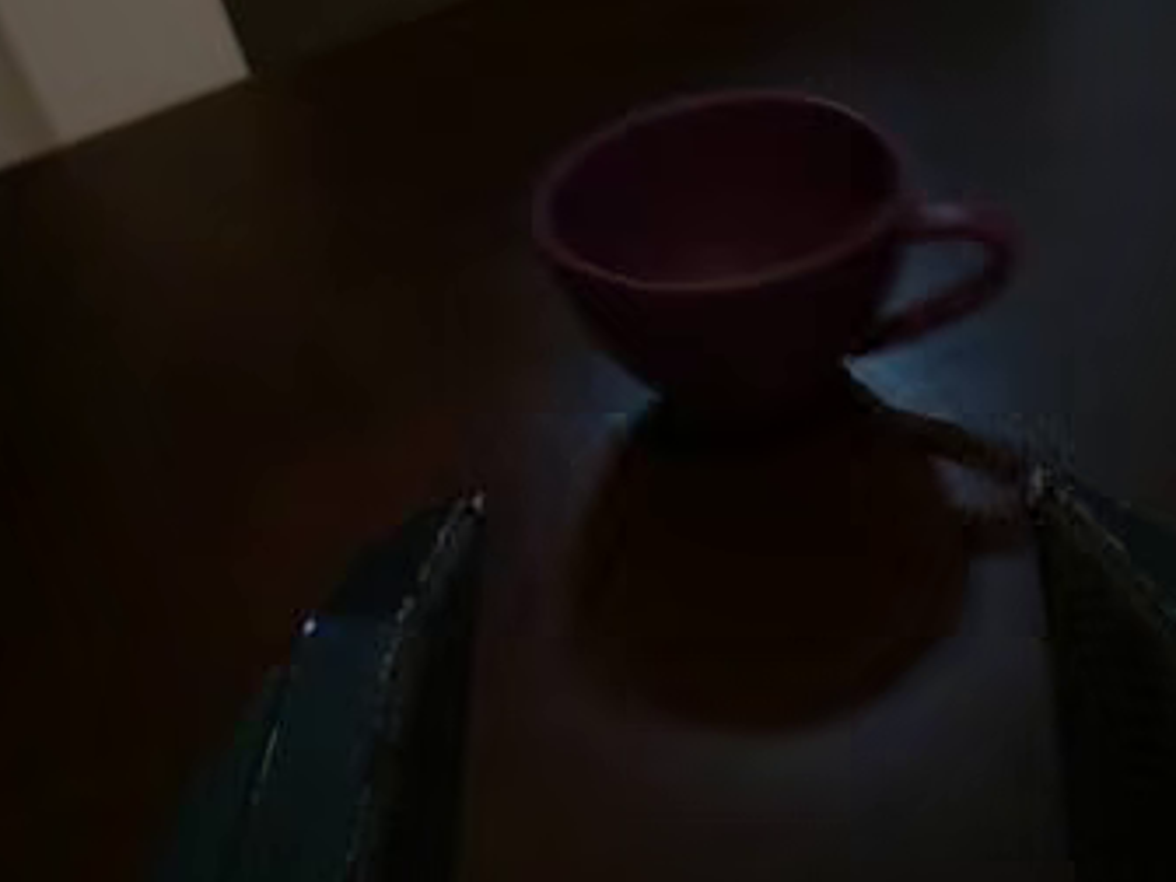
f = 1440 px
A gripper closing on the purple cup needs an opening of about 9 centimetres.
